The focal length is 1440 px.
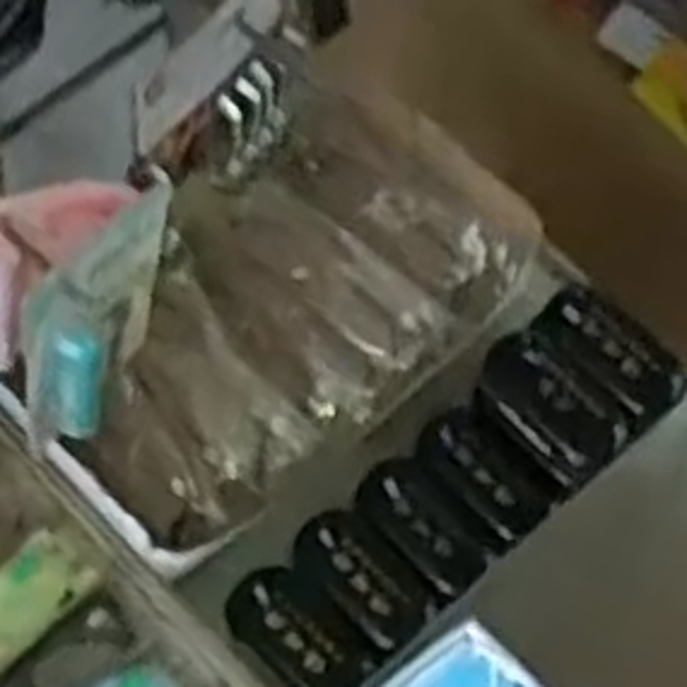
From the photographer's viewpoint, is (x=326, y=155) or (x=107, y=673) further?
(x=326, y=155)

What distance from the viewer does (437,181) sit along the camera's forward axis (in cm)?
83.6

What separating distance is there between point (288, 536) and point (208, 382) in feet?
0.308

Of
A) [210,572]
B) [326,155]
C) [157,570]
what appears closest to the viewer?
[157,570]

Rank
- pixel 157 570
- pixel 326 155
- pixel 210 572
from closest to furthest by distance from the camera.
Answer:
pixel 157 570, pixel 210 572, pixel 326 155

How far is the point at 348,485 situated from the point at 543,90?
140.2cm

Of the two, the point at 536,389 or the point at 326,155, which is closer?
the point at 536,389

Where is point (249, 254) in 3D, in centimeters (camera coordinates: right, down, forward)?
(-5.3, -5.0, 82.3)

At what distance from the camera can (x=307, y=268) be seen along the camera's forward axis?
82.7 cm

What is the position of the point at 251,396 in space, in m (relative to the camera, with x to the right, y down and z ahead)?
(-0.049, 0.029, 0.776)

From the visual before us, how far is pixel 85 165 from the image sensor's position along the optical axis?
76.7 cm

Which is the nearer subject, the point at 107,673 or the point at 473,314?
the point at 107,673

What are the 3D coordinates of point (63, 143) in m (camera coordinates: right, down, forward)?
(-0.146, -0.104, 0.762)

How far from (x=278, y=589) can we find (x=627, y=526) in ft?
0.757

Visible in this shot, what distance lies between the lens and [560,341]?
765 mm

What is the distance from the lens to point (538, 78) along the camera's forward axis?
2072mm

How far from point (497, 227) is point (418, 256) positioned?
52mm

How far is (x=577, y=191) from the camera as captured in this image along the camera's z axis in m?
2.196

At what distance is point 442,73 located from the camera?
6.991ft

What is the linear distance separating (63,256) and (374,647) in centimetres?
26.1

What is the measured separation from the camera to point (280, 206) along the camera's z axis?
833mm

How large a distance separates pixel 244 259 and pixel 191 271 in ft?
0.123

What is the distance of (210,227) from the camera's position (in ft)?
2.707
